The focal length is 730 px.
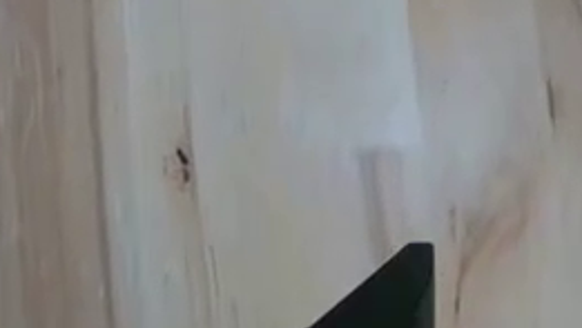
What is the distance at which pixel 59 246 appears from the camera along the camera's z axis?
227 millimetres

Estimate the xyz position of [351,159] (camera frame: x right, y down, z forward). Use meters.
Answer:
(0.019, -0.001, 0.227)

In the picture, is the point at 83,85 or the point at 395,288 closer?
the point at 395,288

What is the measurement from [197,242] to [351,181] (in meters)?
0.049

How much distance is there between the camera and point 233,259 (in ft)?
0.739

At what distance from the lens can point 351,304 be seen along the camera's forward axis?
8.4 centimetres

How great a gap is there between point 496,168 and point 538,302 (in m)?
0.045

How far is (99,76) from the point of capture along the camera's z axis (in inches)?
9.14

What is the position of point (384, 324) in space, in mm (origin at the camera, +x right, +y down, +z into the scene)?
(10, 17, 77)

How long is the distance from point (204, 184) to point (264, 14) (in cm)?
5.6

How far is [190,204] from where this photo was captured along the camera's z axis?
0.227 m

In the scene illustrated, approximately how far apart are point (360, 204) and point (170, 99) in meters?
0.065

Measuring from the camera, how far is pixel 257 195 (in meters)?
0.227

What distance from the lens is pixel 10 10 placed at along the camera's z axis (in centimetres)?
23.5

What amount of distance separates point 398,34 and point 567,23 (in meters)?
0.058

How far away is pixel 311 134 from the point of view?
9.00 inches

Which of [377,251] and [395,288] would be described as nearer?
[395,288]

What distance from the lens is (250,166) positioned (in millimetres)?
228

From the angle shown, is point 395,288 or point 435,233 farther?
point 435,233

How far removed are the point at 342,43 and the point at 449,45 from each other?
0.035 meters

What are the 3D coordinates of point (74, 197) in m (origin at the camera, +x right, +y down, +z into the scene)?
(-0.061, 0.010, 0.229)
